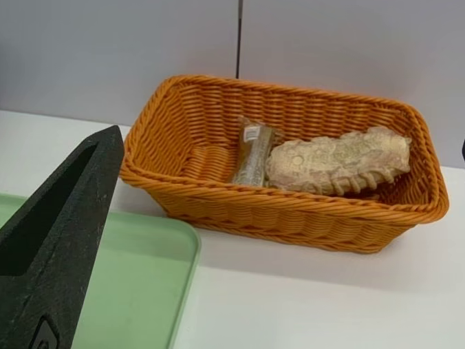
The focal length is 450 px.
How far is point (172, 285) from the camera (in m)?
0.401
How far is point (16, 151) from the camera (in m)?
0.542
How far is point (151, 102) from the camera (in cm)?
48.0
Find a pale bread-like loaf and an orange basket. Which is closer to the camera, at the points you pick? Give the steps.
Pale bread-like loaf: at (324, 165), depth ≈ 45.7 cm
Orange basket: at (181, 144), depth ≈ 51.9 cm
Compare the depths: 45.7 < 51.9
Answer: pale bread-like loaf
